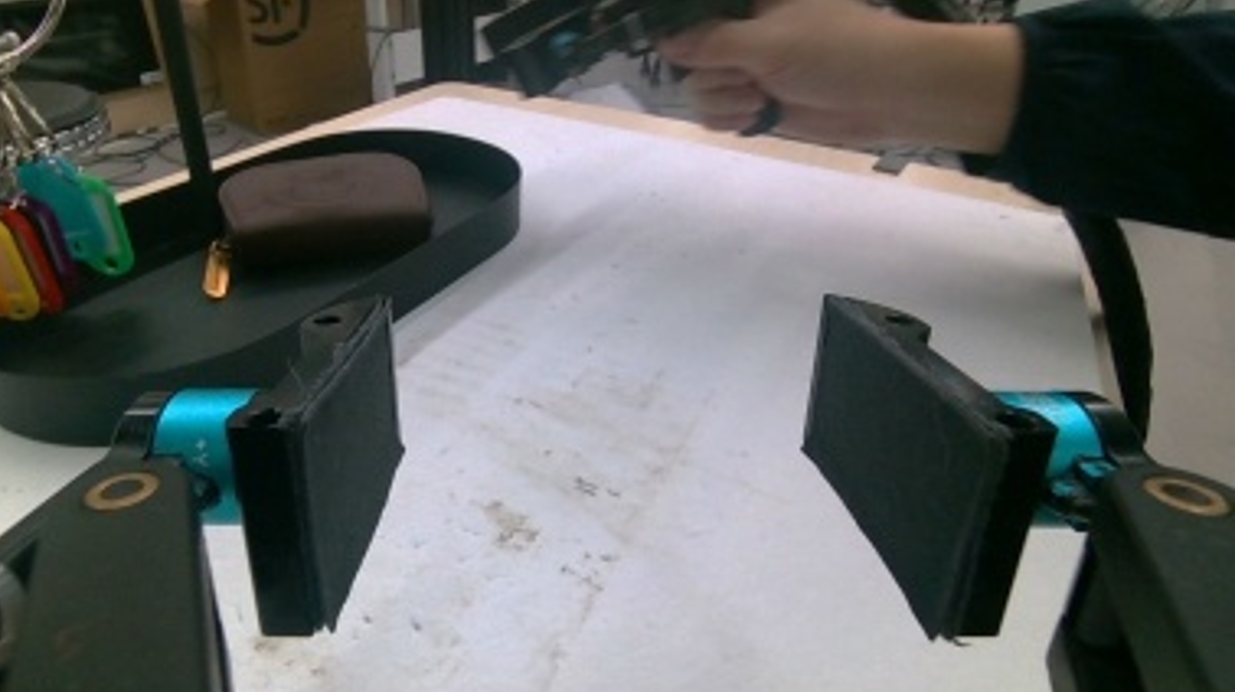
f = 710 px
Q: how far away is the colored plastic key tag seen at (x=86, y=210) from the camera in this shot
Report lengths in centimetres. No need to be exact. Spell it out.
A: Thirty centimetres
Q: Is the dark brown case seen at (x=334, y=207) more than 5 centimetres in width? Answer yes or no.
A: Yes
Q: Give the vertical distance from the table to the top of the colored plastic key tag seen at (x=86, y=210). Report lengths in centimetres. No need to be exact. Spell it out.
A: Seven centimetres
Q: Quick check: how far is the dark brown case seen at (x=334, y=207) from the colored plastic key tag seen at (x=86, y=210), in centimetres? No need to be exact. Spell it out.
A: Eleven centimetres
